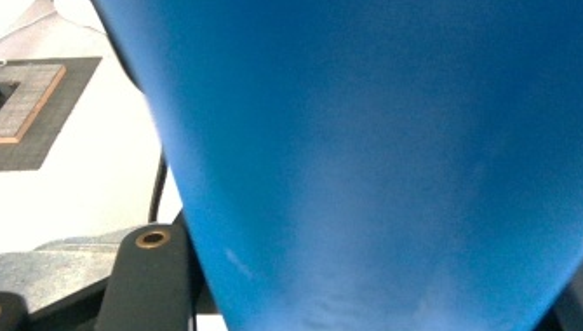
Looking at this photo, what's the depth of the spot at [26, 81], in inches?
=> 57.6 in
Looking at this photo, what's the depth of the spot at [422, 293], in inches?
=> 2.5 in
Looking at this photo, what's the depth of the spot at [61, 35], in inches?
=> 66.8 in
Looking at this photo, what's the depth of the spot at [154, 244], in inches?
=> 3.2 in
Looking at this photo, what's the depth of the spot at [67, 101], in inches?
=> 54.2 in
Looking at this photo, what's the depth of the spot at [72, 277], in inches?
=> 13.0 in
